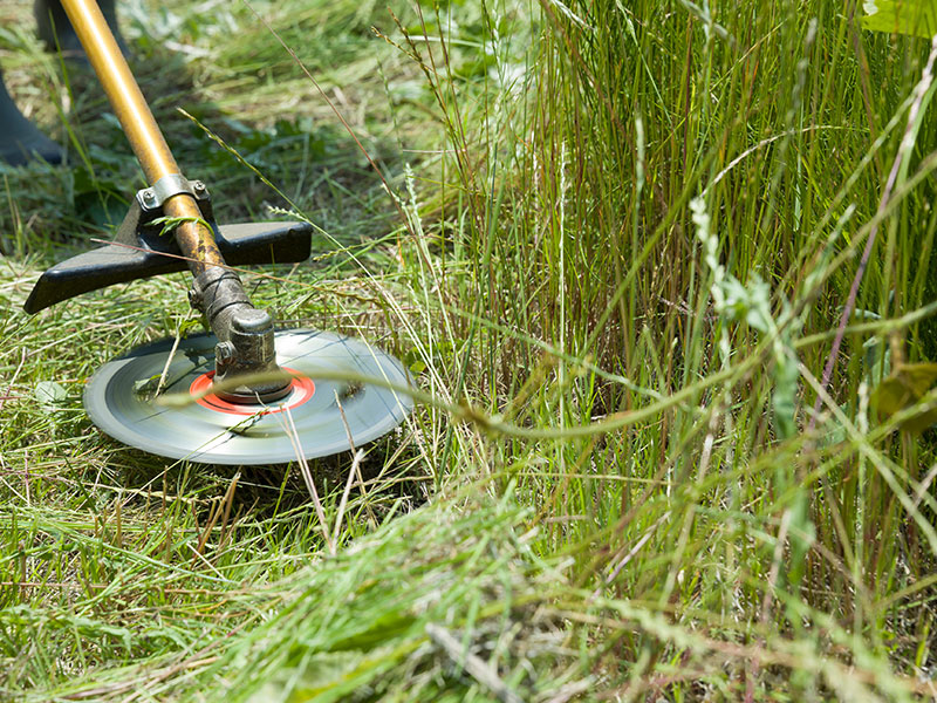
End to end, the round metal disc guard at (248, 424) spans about 10 inches.
